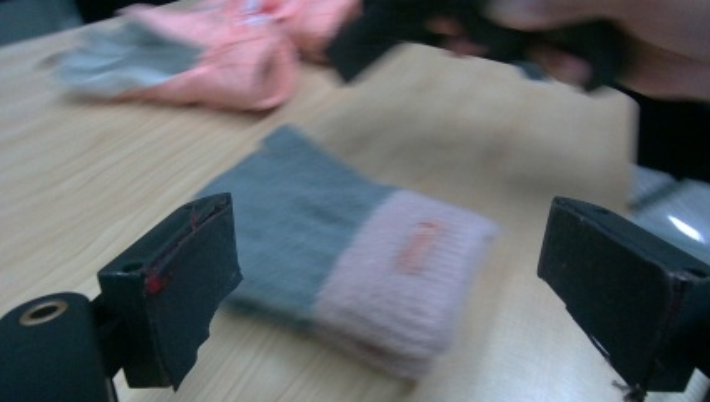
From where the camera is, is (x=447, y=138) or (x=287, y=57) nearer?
(x=447, y=138)

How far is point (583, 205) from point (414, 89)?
0.280 metres

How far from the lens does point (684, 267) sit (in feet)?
0.202

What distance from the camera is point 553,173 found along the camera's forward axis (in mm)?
256

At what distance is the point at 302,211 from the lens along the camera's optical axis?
201mm

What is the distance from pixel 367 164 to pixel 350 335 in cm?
13.7

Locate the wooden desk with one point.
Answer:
(101, 176)

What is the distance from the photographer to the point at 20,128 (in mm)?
277

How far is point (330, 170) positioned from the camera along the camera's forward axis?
233mm

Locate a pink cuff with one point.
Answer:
(352, 252)

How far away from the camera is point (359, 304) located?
142 millimetres

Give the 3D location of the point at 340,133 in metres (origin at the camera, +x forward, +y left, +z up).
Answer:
(0.285, 0.011, 0.053)

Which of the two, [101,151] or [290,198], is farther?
[101,151]

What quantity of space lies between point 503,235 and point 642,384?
14.9 cm

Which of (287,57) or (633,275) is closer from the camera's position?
(633,275)

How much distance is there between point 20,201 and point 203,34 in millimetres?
190

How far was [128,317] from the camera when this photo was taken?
61 millimetres

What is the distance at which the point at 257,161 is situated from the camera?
233 millimetres

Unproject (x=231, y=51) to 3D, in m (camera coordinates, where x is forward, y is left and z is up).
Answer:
(0.284, 0.097, 0.118)
